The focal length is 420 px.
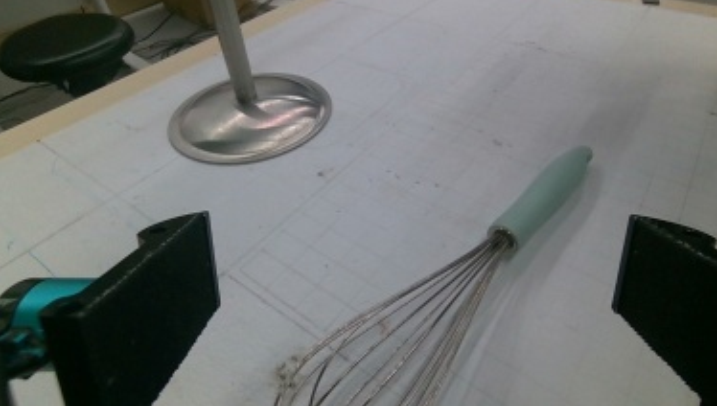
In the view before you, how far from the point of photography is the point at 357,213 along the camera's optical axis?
29.2cm

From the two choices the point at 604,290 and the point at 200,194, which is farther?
the point at 200,194

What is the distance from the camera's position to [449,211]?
0.288m

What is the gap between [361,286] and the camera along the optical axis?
249 mm

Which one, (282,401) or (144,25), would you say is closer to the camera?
(282,401)

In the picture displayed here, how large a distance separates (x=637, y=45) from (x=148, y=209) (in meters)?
0.522

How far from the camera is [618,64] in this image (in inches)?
16.73

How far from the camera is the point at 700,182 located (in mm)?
294

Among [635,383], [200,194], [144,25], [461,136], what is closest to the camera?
[635,383]

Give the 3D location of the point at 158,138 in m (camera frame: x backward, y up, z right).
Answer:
(-0.372, 0.056, -0.176)

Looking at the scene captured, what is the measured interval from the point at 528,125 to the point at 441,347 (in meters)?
0.225

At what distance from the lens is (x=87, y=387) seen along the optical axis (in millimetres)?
57

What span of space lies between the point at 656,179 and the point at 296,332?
0.280 meters

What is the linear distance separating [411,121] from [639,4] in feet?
1.364

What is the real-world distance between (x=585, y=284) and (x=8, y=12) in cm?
222.8

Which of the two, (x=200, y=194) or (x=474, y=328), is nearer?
(x=474, y=328)

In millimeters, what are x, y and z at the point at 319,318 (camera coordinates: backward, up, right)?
(-235, -65, -22)

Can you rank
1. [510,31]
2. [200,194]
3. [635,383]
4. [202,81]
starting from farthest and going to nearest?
[510,31] > [202,81] > [200,194] > [635,383]

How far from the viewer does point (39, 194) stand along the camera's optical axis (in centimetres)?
32.6

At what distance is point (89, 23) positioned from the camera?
1129mm

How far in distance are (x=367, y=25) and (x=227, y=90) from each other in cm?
21.2

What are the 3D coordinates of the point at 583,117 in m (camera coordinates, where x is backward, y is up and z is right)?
(-0.360, 0.076, 0.199)

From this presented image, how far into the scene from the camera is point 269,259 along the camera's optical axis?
10.55 inches
